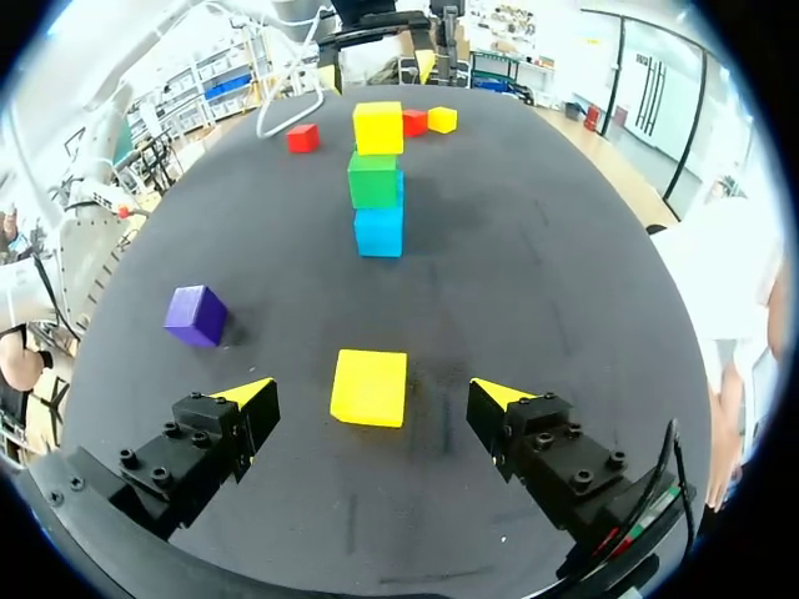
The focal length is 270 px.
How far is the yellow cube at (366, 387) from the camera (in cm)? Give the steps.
Actual size ≈ 3.0 cm
Endpoints: (333, 384), (404, 391)
Size in the image = √((404 - 333)² + (391 - 384)²) = 71 px
Depth = focal length × actual size / size in the image = 270 × 3.0 / 71 = 11.4 cm
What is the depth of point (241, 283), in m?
0.178
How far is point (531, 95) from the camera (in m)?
2.785
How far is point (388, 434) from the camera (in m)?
0.117
